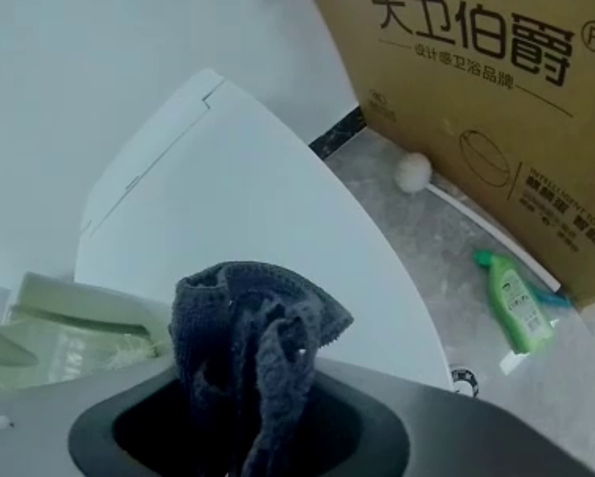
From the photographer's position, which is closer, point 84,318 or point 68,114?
point 84,318

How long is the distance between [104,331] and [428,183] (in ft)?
2.43

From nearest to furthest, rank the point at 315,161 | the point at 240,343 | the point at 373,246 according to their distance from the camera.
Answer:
the point at 240,343, the point at 373,246, the point at 315,161

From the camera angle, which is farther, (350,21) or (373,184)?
(373,184)

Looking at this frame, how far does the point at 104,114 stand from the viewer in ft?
1.34

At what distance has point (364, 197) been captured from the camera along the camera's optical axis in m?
0.72

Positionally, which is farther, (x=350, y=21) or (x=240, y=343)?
(x=350, y=21)

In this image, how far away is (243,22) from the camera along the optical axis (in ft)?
1.42

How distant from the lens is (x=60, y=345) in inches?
3.27

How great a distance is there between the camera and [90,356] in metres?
0.09

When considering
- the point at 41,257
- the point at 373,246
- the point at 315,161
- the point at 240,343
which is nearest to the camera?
the point at 240,343

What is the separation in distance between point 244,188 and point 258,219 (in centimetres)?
3.9

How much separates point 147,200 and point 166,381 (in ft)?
0.89

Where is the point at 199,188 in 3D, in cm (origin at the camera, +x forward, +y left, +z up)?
(22.5, 9.9, 5.2)

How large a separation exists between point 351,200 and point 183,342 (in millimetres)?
120

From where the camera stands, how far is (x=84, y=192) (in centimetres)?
49.8

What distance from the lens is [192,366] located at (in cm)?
7.1

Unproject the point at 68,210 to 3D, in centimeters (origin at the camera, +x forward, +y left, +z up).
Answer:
(49.6, 66.9, 8.4)

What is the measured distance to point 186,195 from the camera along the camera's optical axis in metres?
0.23

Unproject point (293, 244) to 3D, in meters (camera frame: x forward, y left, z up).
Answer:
(0.153, 0.002, -0.004)

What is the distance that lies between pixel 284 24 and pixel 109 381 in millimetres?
722

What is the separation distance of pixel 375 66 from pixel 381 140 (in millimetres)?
281

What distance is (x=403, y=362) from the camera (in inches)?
4.06
